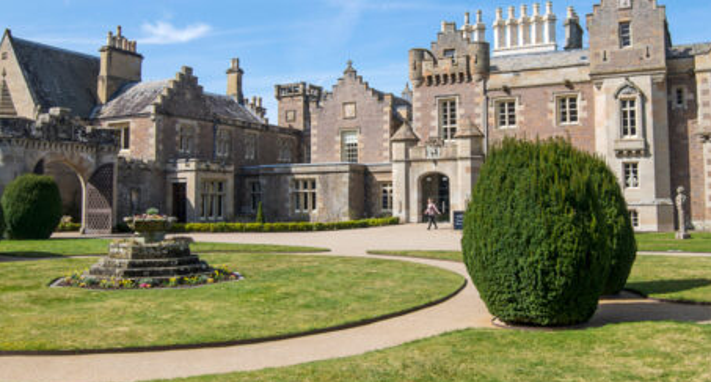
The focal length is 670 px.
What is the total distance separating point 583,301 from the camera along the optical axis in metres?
9.51

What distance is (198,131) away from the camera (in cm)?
4251

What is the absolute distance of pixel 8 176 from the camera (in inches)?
1214

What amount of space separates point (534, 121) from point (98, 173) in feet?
75.4

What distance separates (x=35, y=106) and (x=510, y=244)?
118 ft

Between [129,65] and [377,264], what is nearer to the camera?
[377,264]

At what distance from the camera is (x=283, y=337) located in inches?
384

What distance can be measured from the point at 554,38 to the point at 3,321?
4464 centimetres

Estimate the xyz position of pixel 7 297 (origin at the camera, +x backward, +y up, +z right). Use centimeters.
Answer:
(-1304, -197, -645)

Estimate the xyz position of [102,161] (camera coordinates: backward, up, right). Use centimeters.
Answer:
(-3495, 155, -1277)

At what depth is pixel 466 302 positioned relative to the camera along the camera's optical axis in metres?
12.3

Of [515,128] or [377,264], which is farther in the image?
[515,128]

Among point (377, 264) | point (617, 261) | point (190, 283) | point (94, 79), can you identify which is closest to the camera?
point (617, 261)

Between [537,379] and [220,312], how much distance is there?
6.01 metres

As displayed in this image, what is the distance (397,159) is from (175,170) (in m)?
13.0

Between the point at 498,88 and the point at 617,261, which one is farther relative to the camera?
the point at 498,88

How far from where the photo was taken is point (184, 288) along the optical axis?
46.3 feet

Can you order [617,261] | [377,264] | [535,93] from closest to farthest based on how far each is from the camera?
[617,261], [377,264], [535,93]

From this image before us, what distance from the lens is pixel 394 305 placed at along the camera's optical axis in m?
11.8

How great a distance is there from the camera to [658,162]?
3236cm

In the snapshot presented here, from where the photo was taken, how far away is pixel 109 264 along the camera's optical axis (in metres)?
15.2

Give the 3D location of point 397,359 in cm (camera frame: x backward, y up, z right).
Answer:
(-807, -200, 52)

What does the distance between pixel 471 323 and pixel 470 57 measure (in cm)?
2960
